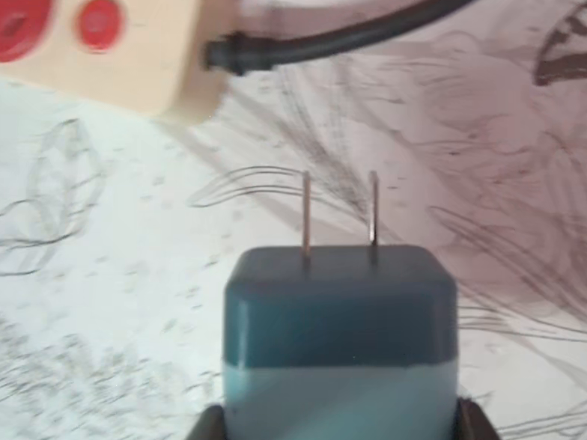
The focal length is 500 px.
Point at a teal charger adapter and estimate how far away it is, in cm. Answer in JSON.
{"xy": [340, 319], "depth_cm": 8.2}
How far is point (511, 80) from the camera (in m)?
0.16
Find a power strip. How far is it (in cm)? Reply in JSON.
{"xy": [90, 20], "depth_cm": 15.7}
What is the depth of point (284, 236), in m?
0.17
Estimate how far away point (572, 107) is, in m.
0.16
